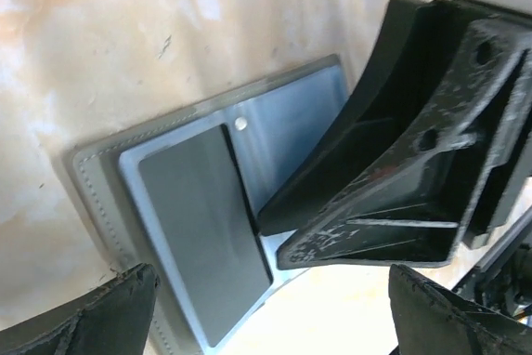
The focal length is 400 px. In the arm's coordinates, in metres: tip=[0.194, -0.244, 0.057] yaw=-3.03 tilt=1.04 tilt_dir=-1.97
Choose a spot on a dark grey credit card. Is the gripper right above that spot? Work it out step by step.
Dark grey credit card: at (201, 227)
Going straight down, the gripper lands at: (211, 263)
Offset right in the image: about -0.005 m
Offset up in the image: about 0.017 m
Image right, in the arm's axes = (cos(yaw), sin(yaw)) = (cos(-3.03), sin(-3.03)) = (-0.994, -0.111)
Image up, in the arm's axes = (-sin(yaw), cos(yaw)) = (0.111, -0.994)
Move = offset right * image right + offset up * image up = -0.005 * (-0.994, -0.111) + 0.017 * (0.111, -0.994) = (0.007, -0.016) m
Target = tip + move = (0.194, -0.244) + (0.007, -0.016) = (0.201, -0.260) m
Length of the move = sqrt(0.007^2 + (-0.016)^2) = 0.017 m
Lined up (within 0.02 m)? 0.017 < 0.02, so yes
